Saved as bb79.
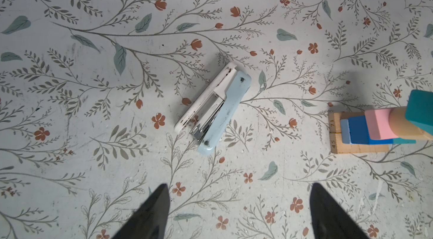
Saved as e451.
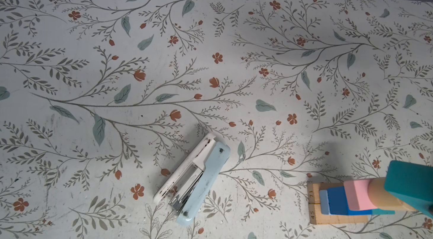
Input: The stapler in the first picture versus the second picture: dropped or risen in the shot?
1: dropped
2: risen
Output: 2
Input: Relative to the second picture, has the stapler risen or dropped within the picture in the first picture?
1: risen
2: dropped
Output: 1
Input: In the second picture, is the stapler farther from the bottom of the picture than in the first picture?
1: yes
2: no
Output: 2
